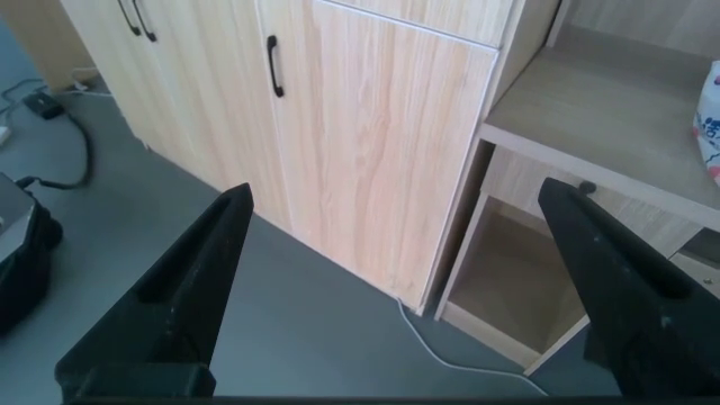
i need the depth for pixel [416, 366]
(in cm) Digits only.
96
i need the depth for pixel [645, 75]
(in cm) Digits only.
64
i need the depth for pixel [342, 275]
(in cm) Digits only.
111
i need the depth for pixel [399, 160]
(in cm) Digits only.
68
i need the depth for pixel [434, 206]
(in cm) Digits only.
70
